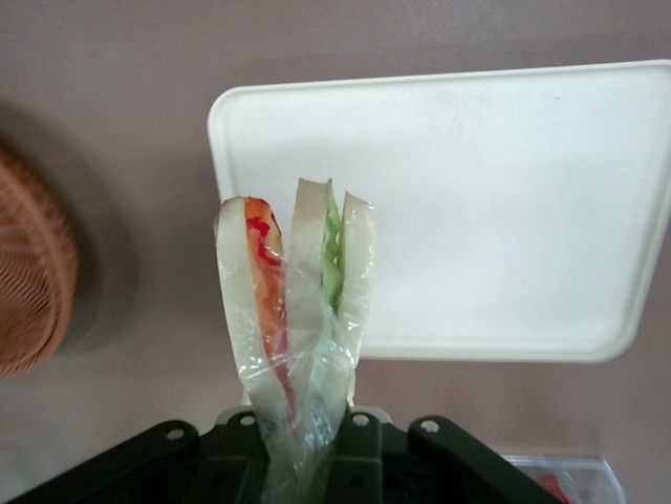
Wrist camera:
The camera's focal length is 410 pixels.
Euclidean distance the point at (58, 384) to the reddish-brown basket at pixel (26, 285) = 0.156 metres
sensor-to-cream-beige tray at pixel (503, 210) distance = 0.355 metres
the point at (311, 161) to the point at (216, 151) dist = 0.086 metres
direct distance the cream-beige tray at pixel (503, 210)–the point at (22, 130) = 0.446 metres
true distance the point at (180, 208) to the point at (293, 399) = 0.311 metres
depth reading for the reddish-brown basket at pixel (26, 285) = 0.433 metres
